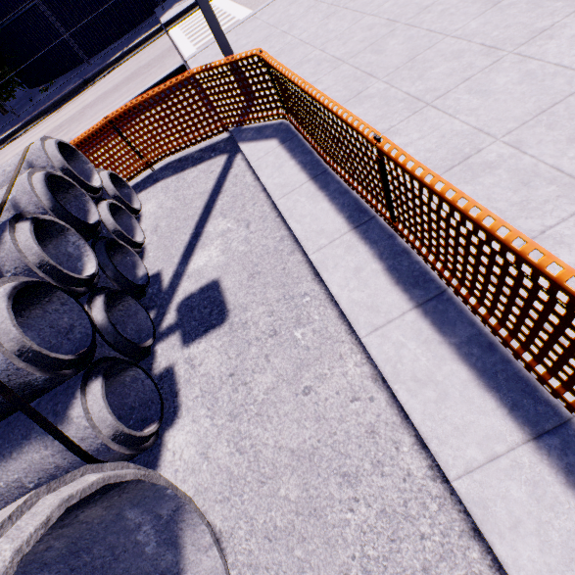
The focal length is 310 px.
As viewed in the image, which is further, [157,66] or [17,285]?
[157,66]

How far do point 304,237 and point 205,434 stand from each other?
2.48 m

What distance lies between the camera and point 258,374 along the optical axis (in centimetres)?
334

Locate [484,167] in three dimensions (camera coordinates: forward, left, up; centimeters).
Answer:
(338, -216, 132)

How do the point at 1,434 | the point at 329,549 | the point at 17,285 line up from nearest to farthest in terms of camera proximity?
the point at 329,549 → the point at 17,285 → the point at 1,434

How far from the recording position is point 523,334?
2143 mm

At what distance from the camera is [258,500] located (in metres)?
2.70

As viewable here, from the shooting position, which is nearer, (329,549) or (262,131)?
(329,549)

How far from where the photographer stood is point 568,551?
1.75 meters

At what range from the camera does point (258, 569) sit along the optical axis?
2.44 metres

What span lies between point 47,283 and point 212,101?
468cm

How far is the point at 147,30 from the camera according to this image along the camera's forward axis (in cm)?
1680

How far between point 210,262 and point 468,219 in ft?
11.6

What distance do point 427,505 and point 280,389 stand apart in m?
1.52

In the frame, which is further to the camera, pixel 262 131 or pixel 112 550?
pixel 262 131

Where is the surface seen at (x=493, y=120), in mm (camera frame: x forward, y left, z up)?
(3675, -2445, 1975)

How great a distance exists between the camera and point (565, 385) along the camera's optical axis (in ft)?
6.55

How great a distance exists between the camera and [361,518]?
2334 mm

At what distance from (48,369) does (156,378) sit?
1312 millimetres

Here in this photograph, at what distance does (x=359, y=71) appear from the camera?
552 cm

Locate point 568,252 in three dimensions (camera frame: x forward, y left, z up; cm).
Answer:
(258, -237, 30)

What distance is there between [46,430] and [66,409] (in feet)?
0.65

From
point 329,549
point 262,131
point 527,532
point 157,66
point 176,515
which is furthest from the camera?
point 157,66
